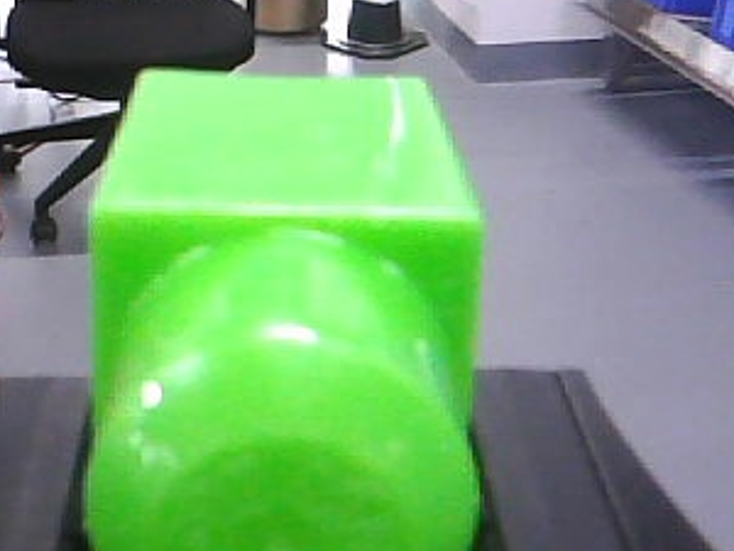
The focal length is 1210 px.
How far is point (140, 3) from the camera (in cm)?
261.9
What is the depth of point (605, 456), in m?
0.10
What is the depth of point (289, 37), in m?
3.55
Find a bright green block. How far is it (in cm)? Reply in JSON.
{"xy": [289, 224], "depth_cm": 9.6}
